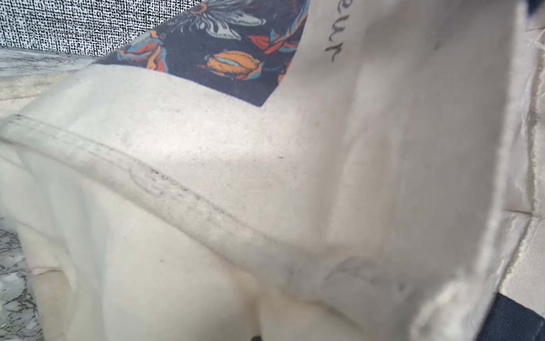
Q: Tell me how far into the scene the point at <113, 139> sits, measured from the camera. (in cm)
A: 10 cm, roughly.
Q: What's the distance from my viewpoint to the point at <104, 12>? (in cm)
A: 42 cm.
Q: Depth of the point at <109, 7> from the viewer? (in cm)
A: The camera is 42 cm from the point at <109, 7>.
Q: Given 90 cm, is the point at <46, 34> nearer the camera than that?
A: yes
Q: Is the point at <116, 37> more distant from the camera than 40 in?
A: no
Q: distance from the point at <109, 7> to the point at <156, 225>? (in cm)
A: approx 44 cm
